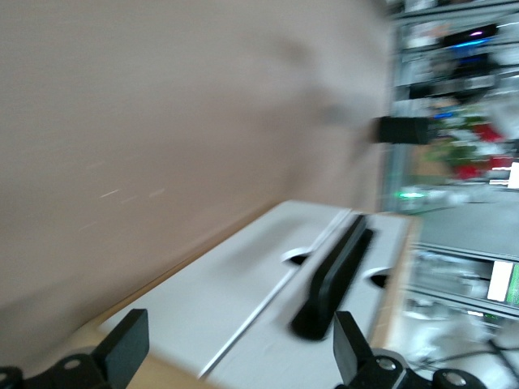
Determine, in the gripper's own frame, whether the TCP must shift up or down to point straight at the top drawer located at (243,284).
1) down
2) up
1
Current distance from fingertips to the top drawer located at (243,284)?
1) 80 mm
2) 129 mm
2
